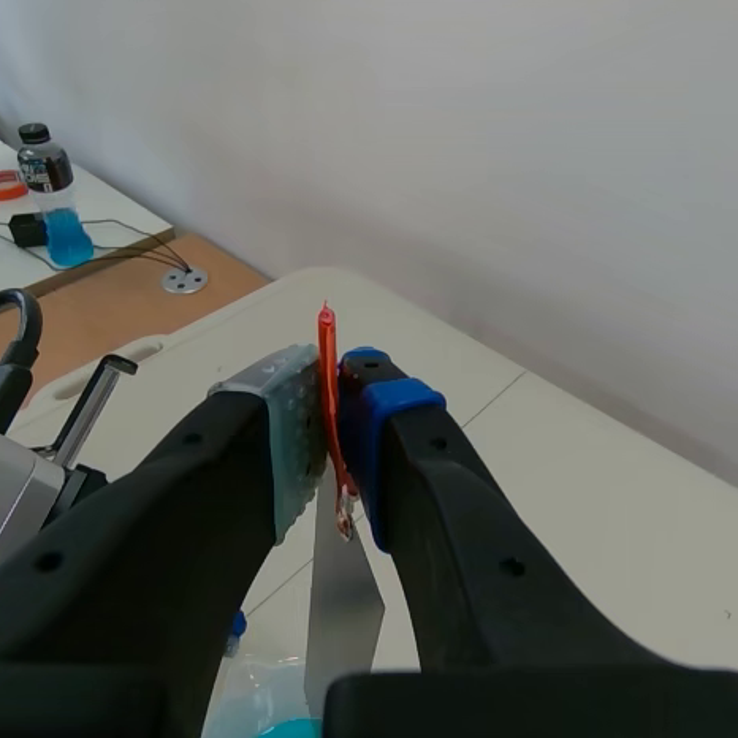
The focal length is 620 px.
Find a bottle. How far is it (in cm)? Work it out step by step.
Position in the image: (45, 165)
Edge pixels: (30, 124), (78, 263)
Size in the image = √((78 - 30)² + (263 - 124)²) = 147 px
True size ≈ 22.5 cm
Distance = focal length × true size / size in the image = 620 × 22.5 / 147 = 94.9 cm
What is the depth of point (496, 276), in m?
0.74
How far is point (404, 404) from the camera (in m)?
0.10
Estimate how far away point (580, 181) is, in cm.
61.7
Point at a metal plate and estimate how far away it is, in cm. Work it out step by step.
Position in the image: (179, 281)
Edge pixels: (162, 281), (206, 281)
Size in the image = 206 - 162 = 44 px
True size ≈ 7.4 cm
Distance = focal length × true size / size in the image = 620 × 7.4 / 44 = 104.3 cm
